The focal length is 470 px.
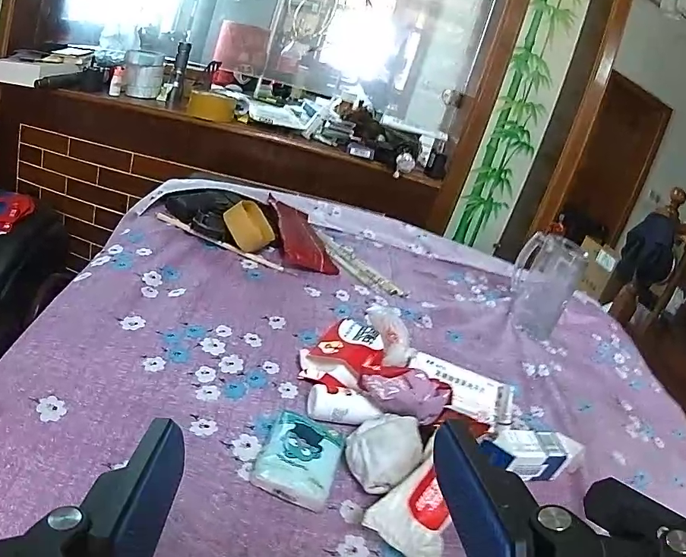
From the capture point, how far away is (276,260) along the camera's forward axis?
620 mm

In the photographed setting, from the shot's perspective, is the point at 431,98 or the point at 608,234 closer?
the point at 431,98

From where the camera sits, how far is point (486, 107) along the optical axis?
970mm

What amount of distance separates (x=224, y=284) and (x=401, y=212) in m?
0.61

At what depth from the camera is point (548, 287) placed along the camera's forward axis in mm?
675

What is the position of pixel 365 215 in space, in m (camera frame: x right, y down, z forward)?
(0.042, -0.114, 0.836)

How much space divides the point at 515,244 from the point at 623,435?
73.2 cm

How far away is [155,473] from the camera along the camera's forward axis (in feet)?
0.30

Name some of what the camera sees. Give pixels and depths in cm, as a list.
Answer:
- tape roll [248, 225]: 58.6 cm
- purple flowered cloth [170, 363]: 37.8 cm
- teal tissue pack [297, 458]: 30.7 cm
- dark red pouch [303, 242]: 64.6 cm
- crumpled white wad [383, 451]: 31.5 cm
- wooden sideboard [231, 151]: 95.9 cm

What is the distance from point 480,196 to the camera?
119.9 cm

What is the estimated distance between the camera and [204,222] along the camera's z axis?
0.59 meters

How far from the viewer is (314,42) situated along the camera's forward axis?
1042mm

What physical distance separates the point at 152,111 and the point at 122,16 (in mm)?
397

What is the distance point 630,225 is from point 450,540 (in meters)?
5.03

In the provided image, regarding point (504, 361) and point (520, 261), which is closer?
point (504, 361)

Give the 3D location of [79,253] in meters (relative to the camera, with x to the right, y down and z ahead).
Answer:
(-0.685, -0.075, 1.080)

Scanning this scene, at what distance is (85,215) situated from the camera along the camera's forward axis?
3.405ft

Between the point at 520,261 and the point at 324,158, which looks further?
the point at 324,158
